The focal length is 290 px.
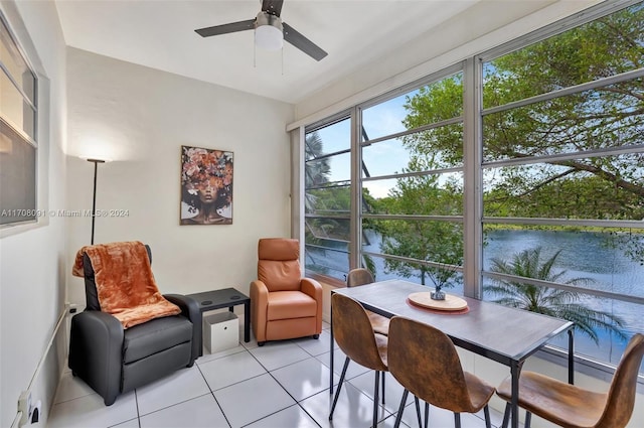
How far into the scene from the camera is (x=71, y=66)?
281 centimetres

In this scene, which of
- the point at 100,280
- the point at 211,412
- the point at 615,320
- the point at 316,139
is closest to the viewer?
the point at 615,320

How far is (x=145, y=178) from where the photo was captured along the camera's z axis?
10.5 feet

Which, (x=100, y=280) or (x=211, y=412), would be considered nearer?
(x=211, y=412)

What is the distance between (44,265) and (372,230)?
269cm

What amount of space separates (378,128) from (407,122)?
371mm

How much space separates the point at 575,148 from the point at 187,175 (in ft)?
11.7

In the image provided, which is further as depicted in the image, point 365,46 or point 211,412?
point 365,46

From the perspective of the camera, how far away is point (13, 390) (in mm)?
1225

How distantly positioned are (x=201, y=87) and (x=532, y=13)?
3.32 meters

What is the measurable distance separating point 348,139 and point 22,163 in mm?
2825

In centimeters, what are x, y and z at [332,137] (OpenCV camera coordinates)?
(14, -101, 379)

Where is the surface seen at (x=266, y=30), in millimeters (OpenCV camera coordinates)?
(-369, -1212, 1892)

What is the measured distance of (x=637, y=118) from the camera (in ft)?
5.17

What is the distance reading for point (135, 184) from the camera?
10.3ft

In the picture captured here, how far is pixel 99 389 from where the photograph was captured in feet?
6.87

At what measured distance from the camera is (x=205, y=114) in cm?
356

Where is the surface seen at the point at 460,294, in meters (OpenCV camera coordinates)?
(1.13, 0.66, 2.34)

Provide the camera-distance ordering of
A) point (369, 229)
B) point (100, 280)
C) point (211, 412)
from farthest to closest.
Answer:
1. point (369, 229)
2. point (100, 280)
3. point (211, 412)

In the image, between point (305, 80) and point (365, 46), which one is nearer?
point (365, 46)

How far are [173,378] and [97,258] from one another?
4.02 feet

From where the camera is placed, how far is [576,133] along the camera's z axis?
1.79 metres

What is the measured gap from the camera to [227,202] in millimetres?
3701
